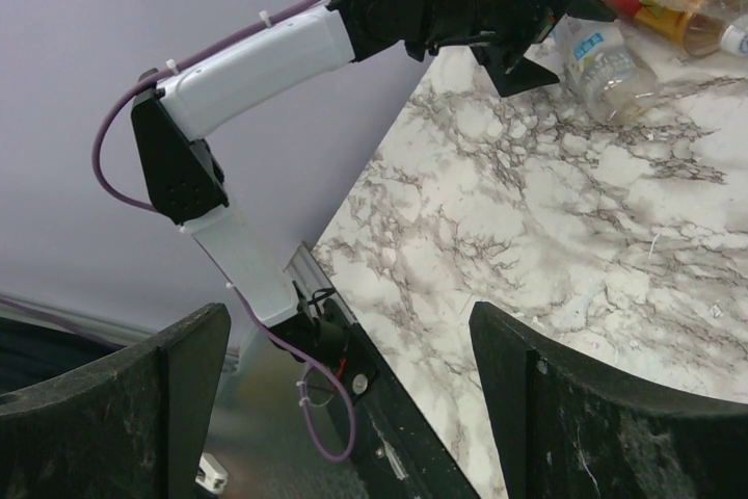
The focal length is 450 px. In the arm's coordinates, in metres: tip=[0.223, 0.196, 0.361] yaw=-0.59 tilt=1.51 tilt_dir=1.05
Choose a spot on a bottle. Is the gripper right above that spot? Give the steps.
Bottle: pixel (613, 82)
Where the gripper would land: (685, 448)
Offset right in the image ≈ 0.075 m (measured in the arm's xy plane; from this camera angle, the point appears left of the landing spot)
Offset up in the image ≈ 0.330 m
Image right, in the arm's axes = (cos(yaw), sin(yaw)) = (cos(-0.59), sin(-0.59)) = (0.831, -0.556)
Image up, in the arm's axes = (-sin(yaw), cos(yaw)) = (0.556, 0.831)
Move = offset right × image right + offset up × image up = 0.075 × (0.831, -0.556) + 0.330 × (0.556, 0.831) = (0.246, 0.233) m
Target = tip + move = (0.223, 0.196) + (0.246, 0.233) = (0.469, 0.429) m
Distance to move = √(0.246² + 0.233²) = 0.339 m
Lined up (within 0.02 m)? 0.339 ≥ 0.02, so no
